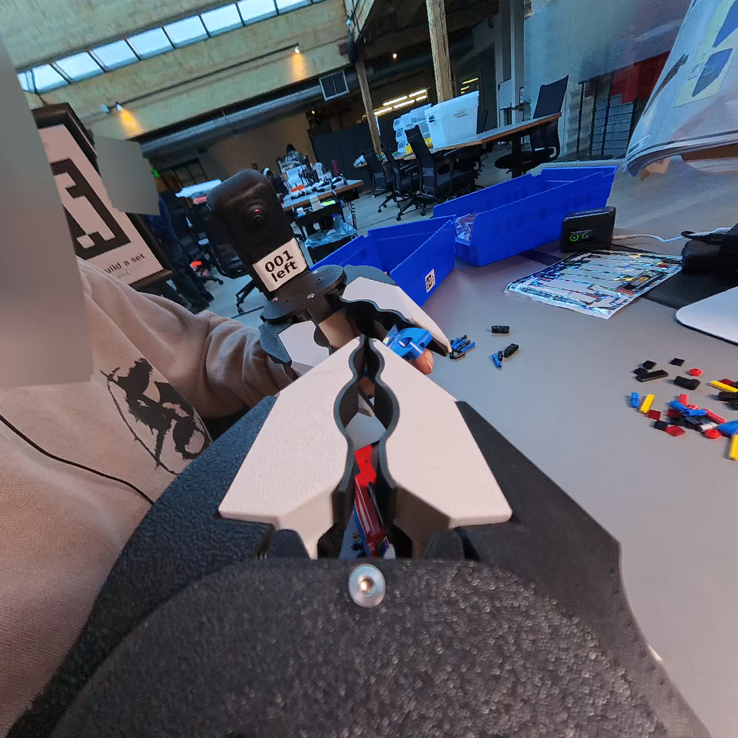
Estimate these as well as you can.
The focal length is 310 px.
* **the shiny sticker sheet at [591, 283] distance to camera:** 44.9cm
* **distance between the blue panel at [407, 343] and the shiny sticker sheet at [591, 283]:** 43.7cm
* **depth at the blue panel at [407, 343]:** 15.4cm
